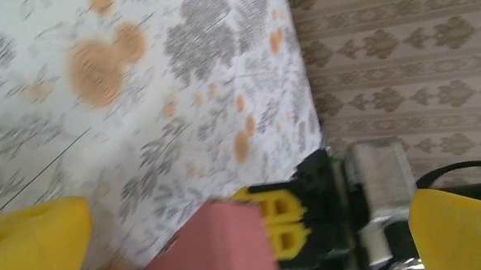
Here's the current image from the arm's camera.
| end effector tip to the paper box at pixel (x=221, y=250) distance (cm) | 6 |
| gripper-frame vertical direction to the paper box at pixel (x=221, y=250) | down |
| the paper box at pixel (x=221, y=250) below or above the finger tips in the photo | below |
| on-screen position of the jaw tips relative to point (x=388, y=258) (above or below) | above |
